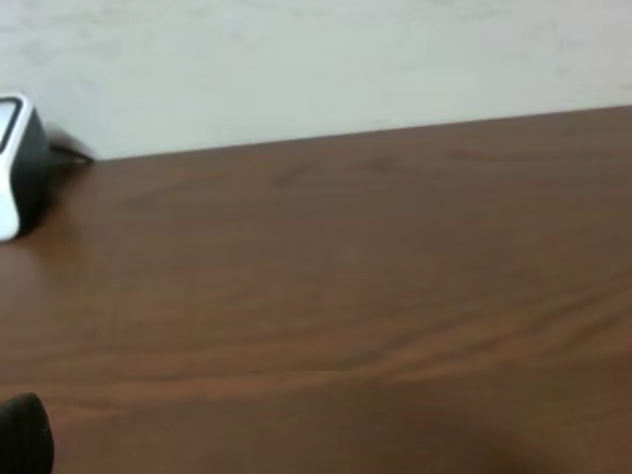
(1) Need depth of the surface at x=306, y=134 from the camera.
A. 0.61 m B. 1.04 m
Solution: A
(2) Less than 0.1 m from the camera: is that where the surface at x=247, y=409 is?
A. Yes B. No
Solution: B
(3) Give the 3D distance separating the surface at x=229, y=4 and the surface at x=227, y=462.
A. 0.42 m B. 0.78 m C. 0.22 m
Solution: A
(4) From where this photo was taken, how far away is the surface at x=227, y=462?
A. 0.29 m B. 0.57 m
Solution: A
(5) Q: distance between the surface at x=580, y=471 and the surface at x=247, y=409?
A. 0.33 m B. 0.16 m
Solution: B
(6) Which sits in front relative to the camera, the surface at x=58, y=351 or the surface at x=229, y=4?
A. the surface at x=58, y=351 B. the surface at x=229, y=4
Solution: A
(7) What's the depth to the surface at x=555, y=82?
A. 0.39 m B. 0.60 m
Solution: B
